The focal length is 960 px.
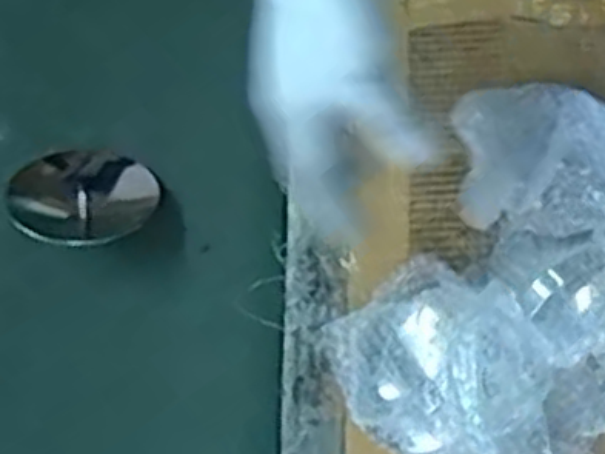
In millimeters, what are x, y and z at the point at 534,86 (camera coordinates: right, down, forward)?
(138, -84, 557)

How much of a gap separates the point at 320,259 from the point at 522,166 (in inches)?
5.70

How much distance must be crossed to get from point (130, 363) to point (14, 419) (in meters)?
0.072

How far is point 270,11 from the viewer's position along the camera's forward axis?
472 millimetres

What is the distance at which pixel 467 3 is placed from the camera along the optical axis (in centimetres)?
62.3

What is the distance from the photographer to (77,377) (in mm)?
677

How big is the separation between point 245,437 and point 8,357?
16.1 cm

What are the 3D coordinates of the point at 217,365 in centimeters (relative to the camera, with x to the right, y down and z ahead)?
(-5.2, 9.3, 69.7)

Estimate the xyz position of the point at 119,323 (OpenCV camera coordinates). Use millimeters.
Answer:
(-112, 61, 677)

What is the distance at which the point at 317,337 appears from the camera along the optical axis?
605 mm

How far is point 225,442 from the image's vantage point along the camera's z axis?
2.317 feet

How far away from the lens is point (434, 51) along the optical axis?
61.5 cm

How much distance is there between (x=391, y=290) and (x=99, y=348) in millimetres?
205

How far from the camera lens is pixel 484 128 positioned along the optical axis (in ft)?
1.804

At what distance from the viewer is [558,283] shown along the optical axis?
1.738ft

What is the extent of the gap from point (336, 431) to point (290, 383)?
4.1 centimetres

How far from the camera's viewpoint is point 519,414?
0.506 m
